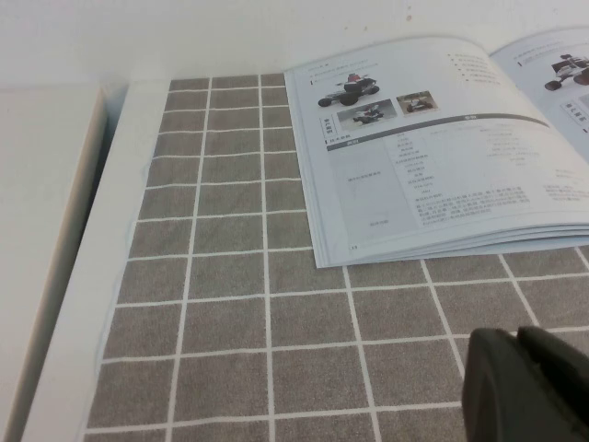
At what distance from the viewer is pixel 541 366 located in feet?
0.304

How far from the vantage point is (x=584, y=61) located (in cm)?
50.7

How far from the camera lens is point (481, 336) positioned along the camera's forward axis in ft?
0.347

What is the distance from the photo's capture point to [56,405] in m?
0.284

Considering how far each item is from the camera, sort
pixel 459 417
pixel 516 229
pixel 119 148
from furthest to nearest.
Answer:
pixel 119 148
pixel 516 229
pixel 459 417

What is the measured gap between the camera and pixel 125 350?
30.8cm

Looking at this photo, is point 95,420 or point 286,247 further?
point 286,247

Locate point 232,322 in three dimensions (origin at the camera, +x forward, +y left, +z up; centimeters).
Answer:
(31.9, 3.4, -5.4)

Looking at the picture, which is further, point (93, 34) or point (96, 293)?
point (93, 34)

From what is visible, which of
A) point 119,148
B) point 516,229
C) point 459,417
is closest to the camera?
point 459,417

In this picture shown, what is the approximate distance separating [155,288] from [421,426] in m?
0.175

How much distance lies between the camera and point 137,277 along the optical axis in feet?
1.158

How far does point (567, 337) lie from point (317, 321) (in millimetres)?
134

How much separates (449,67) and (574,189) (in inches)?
8.04

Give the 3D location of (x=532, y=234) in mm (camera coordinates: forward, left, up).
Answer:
(353, -152, -4)

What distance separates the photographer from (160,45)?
550 millimetres

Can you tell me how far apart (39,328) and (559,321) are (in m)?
0.295

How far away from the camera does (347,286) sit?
1.101 feet

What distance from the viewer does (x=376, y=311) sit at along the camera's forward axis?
31.9 cm

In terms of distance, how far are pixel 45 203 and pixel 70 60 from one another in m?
0.199

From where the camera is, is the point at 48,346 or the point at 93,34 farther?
the point at 93,34

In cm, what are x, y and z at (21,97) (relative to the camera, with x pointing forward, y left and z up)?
(56.2, 27.0, 13.2)

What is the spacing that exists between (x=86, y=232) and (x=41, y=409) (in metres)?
0.141
